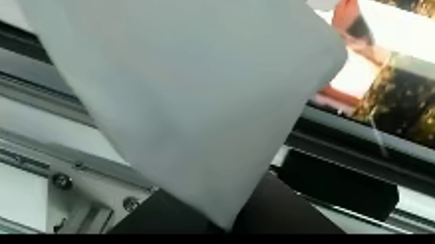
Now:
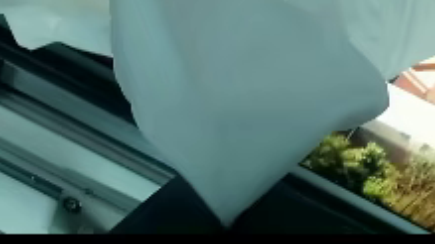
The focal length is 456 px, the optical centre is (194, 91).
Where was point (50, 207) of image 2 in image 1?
[41, 185]
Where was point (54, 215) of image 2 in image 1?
[47, 193]
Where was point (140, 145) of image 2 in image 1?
hidden
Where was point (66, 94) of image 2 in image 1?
[30, 60]
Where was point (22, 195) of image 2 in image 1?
[11, 177]
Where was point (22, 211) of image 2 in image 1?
[16, 194]
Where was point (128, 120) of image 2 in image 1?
hidden
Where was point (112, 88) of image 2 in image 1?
hidden
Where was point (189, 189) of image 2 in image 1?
on the gripper
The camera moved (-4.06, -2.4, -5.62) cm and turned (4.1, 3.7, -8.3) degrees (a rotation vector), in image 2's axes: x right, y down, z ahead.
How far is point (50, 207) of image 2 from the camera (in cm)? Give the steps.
In image 1: (41, 185)
Lens distortion: small
With the camera's turn undone = (41, 185) rotated by (-4.1, -3.7, 8.3) degrees = (-10, 196)
Parallax in x = -10 − 50 = -60 px
Pixels from centre = -10 − 194 = -204 px
Depth = (focal length × move right − pixels from centre × move ahead) / parallax = (456 × (-4.06) − (-204) × (-5.62)) / (-60) = (-1851.36 − 1146.48) / (-60) = -2997.84 / (-60) = 50.0 cm
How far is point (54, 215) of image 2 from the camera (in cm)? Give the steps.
In image 1: (47, 193)
Lens distortion: small
With the camera's turn undone = (47, 193) rotated by (-4.1, -3.7, 8.3) degrees = (-5, 205)
Parallax in x = -5 − 54 = -59 px
Pixels from centre = -5 − 194 = -199 px
Depth = (focal length × move right − pixels from centre × move ahead) / parallax = (456 × (-4.06) − (-199) × (-5.62)) / (-59) = (-1851.36 − 1118.38) / (-59) = -2969.74 / (-59) = 50.3 cm
